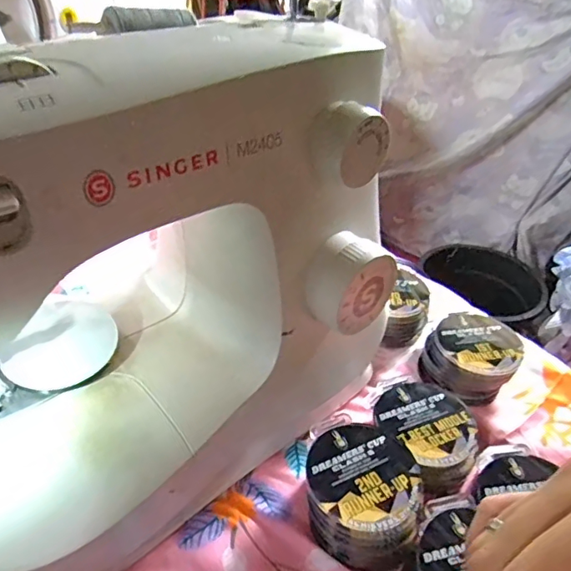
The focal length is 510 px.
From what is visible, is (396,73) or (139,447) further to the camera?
(396,73)

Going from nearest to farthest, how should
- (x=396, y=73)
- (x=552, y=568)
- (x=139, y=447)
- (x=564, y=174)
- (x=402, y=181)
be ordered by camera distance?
(x=552, y=568), (x=139, y=447), (x=564, y=174), (x=396, y=73), (x=402, y=181)

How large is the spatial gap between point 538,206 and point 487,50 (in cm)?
44.5

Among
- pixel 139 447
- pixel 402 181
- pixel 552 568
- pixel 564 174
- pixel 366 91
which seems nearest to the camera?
pixel 552 568

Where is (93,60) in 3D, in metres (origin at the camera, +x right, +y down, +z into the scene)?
(-0.087, -0.101, 0.230)

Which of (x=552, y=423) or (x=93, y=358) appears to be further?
(x=552, y=423)

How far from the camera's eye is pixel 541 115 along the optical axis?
1.389 meters

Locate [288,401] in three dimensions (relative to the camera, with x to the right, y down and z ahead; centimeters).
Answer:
(0.2, 8.5, 37.5)

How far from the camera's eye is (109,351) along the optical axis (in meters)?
0.343

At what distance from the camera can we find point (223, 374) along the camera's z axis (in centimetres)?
34.4

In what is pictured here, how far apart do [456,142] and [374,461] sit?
1.352 m

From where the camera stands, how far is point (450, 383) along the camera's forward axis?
44.7 centimetres

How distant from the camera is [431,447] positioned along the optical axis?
36.4 cm

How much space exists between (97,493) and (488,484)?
0.252m

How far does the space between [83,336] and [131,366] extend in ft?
0.126

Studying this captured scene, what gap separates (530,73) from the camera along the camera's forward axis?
1358 mm

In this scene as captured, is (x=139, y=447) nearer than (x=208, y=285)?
Yes

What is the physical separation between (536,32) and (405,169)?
500mm

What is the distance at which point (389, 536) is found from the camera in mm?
312

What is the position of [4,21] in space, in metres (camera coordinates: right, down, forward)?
(-0.806, -0.758, 1.462)

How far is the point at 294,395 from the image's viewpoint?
14.76 inches

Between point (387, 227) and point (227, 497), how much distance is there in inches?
60.29

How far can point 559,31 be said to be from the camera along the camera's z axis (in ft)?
4.191
